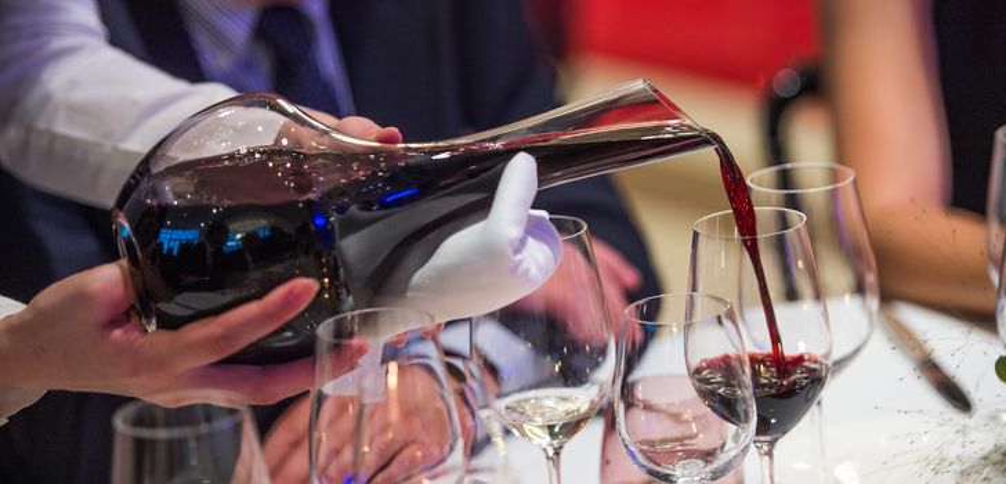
Prompt: Pixel [184, 97] — depth?
(A) 2.16 m
(B) 0.46 m
(C) 0.77 m
(D) 1.29 m
Response: D

Prompt: The silver knife — depth?
(A) 0.57 m
(B) 1.22 m
Response: B

Prompt: The dark necktie — depth?
(A) 1.55 m
(B) 0.90 m
Response: A

Prompt: The wine glass bowl @ [831, 244] — depth?
(A) 1.23 m
(B) 2.60 m
(C) 11.73 m
(D) 5.52 m
Response: A

Prompt: The folded cloth — depth?
(A) 0.60 m
(B) 2.55 m
(C) 1.57 m
(D) 0.97 m
Response: D

Prompt: Pixel [236, 237] — depth?
(A) 1.01 m
(B) 0.46 m
(C) 2.21 m
Response: A

